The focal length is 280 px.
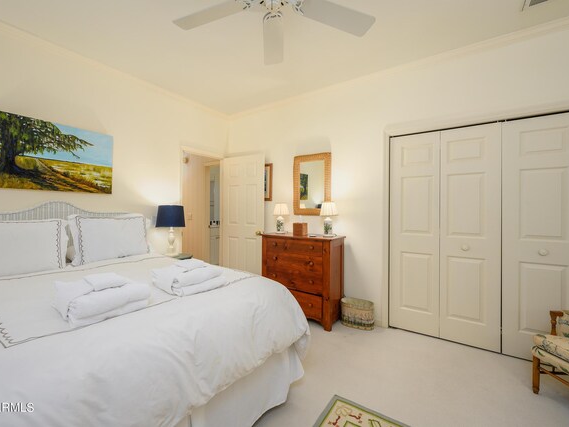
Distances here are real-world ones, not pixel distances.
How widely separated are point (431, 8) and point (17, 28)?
3.31 meters

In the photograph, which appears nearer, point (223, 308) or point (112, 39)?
point (223, 308)

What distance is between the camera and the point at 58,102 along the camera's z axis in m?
2.54

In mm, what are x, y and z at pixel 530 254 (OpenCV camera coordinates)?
(2052, 344, 2426)

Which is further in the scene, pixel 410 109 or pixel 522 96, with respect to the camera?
pixel 410 109

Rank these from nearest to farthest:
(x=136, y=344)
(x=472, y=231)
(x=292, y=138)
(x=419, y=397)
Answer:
(x=136, y=344)
(x=419, y=397)
(x=472, y=231)
(x=292, y=138)

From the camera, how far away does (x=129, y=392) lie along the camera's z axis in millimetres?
929

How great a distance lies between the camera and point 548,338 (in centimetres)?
192

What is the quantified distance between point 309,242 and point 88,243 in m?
2.05

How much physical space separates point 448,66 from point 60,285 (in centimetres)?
344

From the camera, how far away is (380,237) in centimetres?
304

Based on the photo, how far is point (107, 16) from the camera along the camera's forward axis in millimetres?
2127

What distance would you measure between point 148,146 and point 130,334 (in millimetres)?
2751

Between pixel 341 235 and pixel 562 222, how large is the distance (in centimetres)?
184

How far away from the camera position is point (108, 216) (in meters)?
2.76

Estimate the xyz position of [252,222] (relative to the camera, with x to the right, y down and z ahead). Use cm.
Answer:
(-46, 13, 391)

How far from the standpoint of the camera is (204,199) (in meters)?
5.21

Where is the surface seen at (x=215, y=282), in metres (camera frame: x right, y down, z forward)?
(-0.42, 0.42, 1.68)

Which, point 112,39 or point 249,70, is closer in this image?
point 112,39

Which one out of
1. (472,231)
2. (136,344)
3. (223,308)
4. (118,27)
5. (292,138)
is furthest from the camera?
(292,138)

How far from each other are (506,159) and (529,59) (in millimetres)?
823

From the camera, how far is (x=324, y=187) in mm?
3385

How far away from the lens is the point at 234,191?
13.5ft
